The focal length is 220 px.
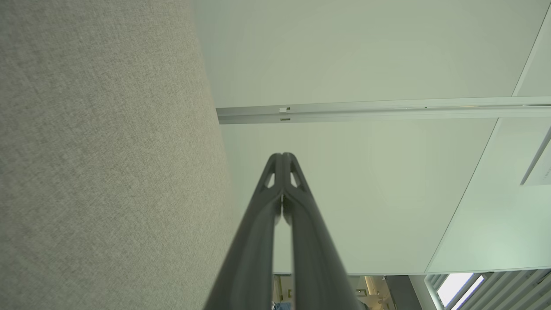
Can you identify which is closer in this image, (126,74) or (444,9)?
(126,74)

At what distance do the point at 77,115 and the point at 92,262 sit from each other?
10.7 cm

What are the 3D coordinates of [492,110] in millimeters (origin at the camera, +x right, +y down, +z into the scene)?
(689, -140, 650)

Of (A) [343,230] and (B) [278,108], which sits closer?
(B) [278,108]

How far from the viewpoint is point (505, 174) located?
0.79 meters

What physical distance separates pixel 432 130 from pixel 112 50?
862 mm

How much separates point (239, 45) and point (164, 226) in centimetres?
55.9

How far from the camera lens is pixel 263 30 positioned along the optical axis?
59.7 centimetres

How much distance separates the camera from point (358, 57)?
1.995 ft

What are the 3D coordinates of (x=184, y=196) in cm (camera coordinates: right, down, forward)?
(-11.6, 5.3, 27.9)

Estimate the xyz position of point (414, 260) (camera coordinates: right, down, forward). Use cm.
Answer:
(70.5, 53.8, 108.9)

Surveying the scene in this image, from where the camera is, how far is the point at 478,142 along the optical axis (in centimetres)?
72.0

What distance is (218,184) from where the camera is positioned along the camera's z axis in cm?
40.8

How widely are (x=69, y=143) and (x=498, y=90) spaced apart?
97.4cm

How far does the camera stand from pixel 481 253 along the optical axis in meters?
1.03

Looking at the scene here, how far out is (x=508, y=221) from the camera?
905 millimetres

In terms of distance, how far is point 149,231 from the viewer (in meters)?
0.21

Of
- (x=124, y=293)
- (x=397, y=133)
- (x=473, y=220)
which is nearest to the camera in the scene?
(x=124, y=293)

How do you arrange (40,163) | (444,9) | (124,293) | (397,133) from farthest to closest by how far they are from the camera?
(397,133) > (444,9) > (124,293) > (40,163)

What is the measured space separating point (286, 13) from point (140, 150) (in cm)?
55.2

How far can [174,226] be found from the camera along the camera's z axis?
0.26 meters

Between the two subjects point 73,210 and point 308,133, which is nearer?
point 73,210

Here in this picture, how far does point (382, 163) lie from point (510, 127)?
428 millimetres
